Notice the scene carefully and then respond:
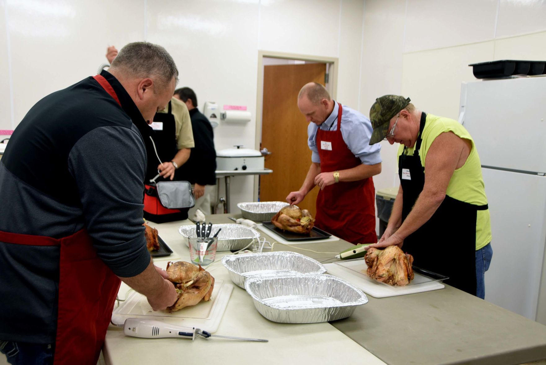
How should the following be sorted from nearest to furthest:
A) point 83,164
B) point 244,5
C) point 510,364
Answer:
point 83,164 → point 510,364 → point 244,5

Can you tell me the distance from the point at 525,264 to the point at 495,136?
0.98 m

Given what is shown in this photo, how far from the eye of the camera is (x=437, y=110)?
4.50 metres

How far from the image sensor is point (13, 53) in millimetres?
4113

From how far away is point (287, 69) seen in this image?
598 cm

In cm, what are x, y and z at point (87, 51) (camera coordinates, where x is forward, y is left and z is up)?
(438, 196, 139)

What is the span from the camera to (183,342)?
4.12ft

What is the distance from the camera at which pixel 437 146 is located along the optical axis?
1.90 metres

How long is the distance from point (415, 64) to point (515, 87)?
1826 mm

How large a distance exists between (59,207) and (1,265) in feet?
0.82

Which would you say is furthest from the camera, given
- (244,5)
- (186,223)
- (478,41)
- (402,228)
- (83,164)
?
(244,5)

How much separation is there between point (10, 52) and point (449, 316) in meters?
4.51

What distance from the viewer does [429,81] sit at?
4578 mm

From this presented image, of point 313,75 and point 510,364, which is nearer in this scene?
point 510,364

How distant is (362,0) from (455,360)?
5.42 m

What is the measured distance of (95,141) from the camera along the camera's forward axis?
1.07 metres

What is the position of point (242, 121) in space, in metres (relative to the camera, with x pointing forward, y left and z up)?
(5.23, 0.38, 0.77)

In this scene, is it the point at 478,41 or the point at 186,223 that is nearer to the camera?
the point at 186,223

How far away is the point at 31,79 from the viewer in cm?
420

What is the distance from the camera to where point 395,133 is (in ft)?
6.76

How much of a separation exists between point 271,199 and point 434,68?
2937 millimetres

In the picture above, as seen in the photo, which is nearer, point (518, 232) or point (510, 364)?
point (510, 364)

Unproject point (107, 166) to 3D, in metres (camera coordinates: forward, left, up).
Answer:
(1.07, 0.43, 0.04)
